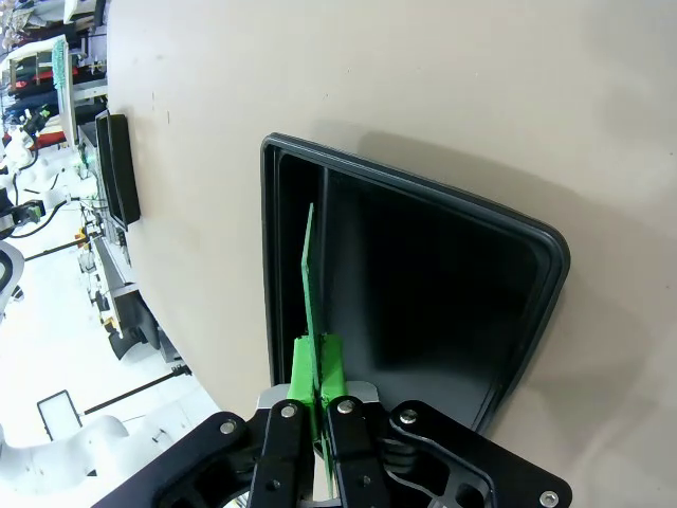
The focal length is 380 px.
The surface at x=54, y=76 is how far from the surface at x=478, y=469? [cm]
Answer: approximately 255.2 cm
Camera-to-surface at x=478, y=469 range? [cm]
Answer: approximately 7.8 cm
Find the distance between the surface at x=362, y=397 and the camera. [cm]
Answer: approximately 11.6 cm
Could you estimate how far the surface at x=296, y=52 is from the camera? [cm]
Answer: approximately 17.8 cm
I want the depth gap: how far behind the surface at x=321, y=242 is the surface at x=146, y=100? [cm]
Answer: approximately 17.7 cm
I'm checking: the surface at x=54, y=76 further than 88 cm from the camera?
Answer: yes
